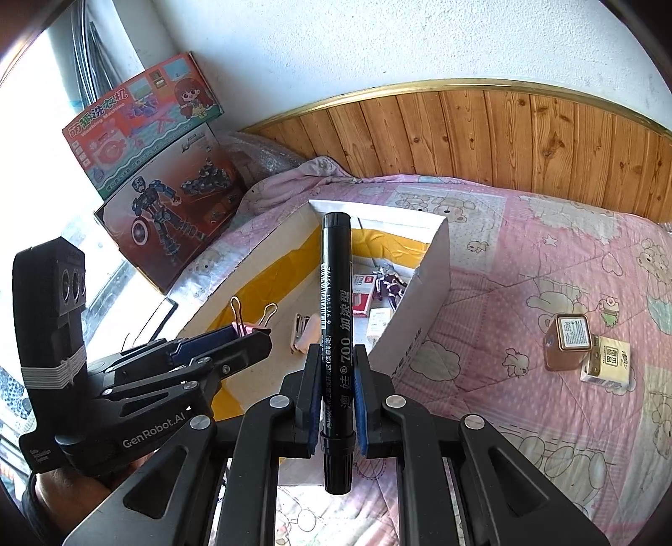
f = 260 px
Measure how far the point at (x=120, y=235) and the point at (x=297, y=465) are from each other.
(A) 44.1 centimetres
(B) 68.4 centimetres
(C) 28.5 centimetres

(B)

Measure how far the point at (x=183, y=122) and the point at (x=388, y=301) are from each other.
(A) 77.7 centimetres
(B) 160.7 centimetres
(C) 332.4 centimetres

(A)

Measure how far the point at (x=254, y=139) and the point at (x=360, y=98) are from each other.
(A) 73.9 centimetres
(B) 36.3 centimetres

(B)

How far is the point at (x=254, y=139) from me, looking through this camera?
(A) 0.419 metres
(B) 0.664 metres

(B)

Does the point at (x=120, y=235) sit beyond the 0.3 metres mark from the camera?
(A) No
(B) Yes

(B)

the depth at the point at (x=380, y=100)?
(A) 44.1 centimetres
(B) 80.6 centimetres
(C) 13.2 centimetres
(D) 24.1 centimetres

(A)

